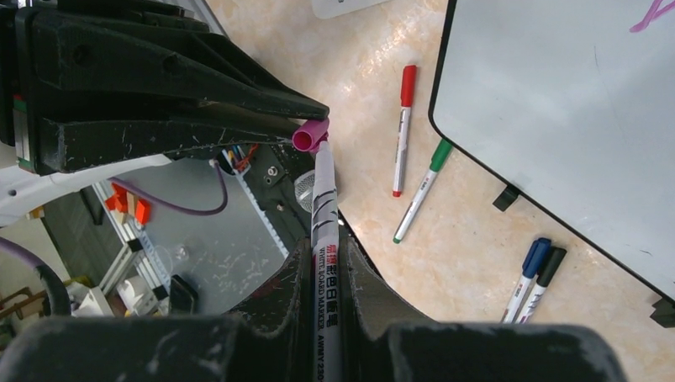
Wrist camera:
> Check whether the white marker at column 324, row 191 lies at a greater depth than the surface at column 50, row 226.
no
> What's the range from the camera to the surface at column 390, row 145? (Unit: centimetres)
41.0 centimetres.
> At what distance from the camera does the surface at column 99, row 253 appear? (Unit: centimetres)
It's roughly 295.2 centimetres from the lens.
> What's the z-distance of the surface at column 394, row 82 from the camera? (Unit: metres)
About 0.389 metres.
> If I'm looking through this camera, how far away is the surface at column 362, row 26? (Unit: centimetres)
39.5 centimetres or so.
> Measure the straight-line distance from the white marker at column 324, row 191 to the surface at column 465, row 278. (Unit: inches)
They're about 11.9 inches apart.
